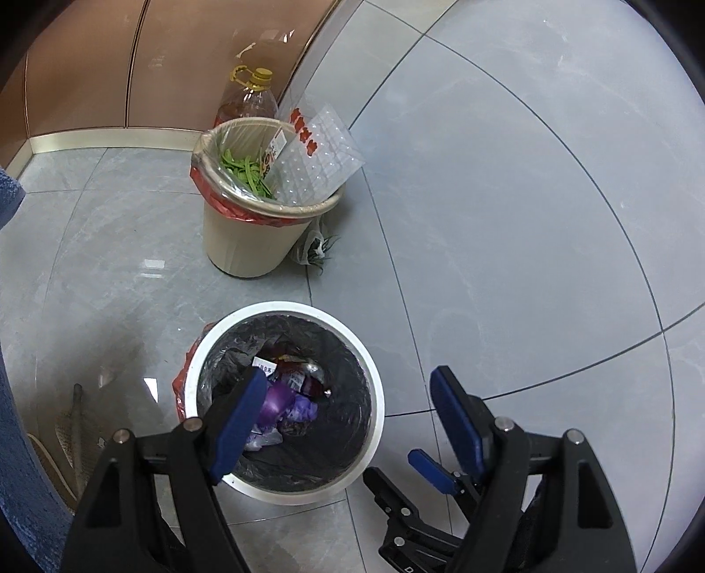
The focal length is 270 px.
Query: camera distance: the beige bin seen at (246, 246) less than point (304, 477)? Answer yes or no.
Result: No
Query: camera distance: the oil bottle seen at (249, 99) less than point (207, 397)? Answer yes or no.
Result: No
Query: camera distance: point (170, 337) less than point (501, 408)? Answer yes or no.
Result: No
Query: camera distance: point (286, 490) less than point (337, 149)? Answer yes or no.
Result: Yes
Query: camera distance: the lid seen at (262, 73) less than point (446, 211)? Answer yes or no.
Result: No
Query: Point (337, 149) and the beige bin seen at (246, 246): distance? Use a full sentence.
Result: The direct distance between point (337, 149) and the beige bin seen at (246, 246) works out to 244 mm.
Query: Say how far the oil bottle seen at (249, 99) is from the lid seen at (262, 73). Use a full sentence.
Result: The distance from the oil bottle seen at (249, 99) to the lid seen at (262, 73) is 76 mm.
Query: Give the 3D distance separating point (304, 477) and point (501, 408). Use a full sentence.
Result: The distance separating point (304, 477) and point (501, 408) is roughly 247 mm.
